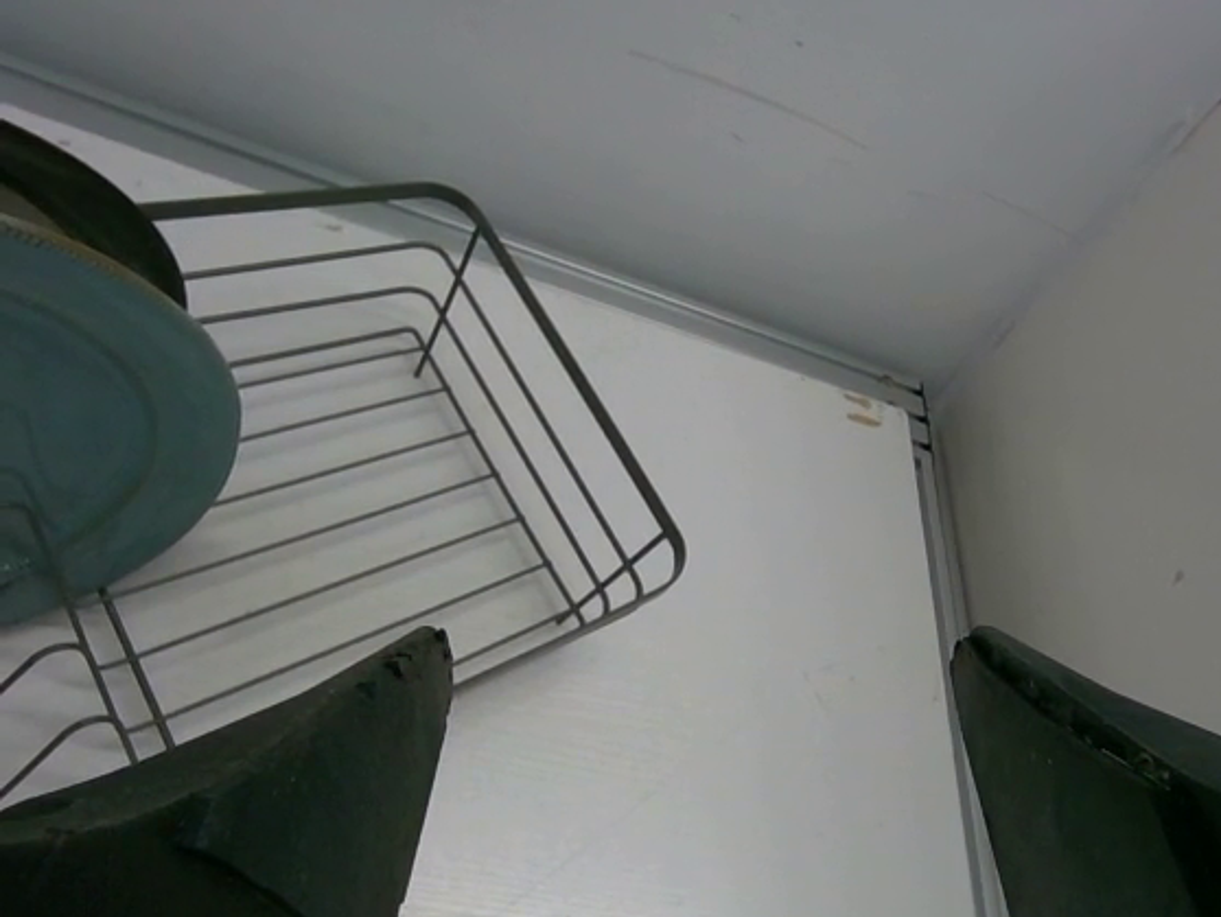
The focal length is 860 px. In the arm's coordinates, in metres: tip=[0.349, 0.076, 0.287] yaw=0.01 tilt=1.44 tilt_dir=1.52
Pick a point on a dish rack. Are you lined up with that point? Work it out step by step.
Dish rack: at (434, 471)
Going straight down, the gripper lands at: (428, 909)
Gap right in the picture ~ -0.035 m
Gap up in the picture ~ 0.221 m
Picture right, in the arm's axes = (cos(yaw), sin(yaw)) = (cos(0.01), sin(0.01)) = (1.000, 0.010)
Picture up, in the arm's axes = (-sin(yaw), cos(yaw)) = (-0.010, 1.000)
Move = gap right * picture right + gap up * picture up = -0.035 * (1.000, 0.010) + 0.221 * (-0.010, 1.000) = (-0.037, 0.221) m
Target = tip + move = (0.349, 0.076) + (-0.037, 0.221) = (0.312, 0.297) m
Length of the move = sqrt((-0.037)**2 + 0.221**2) = 0.224 m
Lined up (within 0.02 m)? 0.224 >= 0.02, so no
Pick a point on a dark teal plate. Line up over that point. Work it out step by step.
Dark teal plate: at (119, 395)
Going straight down, the gripper lands at: (428, 909)
Gap right in the picture ~ -0.146 m
Gap up in the picture ~ 0.129 m
Picture right, in the arm's axes = (cos(yaw), sin(yaw)) = (cos(0.01), sin(0.01)) = (1.000, 0.010)
Picture up, in the arm's axes = (-sin(yaw), cos(yaw)) = (-0.010, 1.000)
Move = gap right * picture right + gap up * picture up = -0.146 * (1.000, 0.010) + 0.129 * (-0.010, 1.000) = (-0.147, 0.128) m
Target = tip + move = (0.349, 0.076) + (-0.147, 0.128) = (0.202, 0.204) m
Length of the move = sqrt((-0.147)**2 + 0.128**2) = 0.195 m
Lined up before the move (within 0.02 m)? 0.195 >= 0.02, so no
